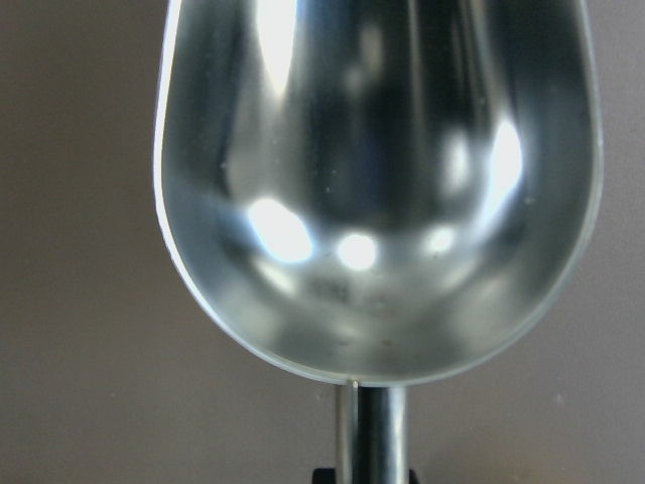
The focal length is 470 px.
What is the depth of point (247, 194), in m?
0.122
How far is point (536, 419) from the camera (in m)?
0.217
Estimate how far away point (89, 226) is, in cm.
19.2
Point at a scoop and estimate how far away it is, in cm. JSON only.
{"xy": [379, 168], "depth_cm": 12.6}
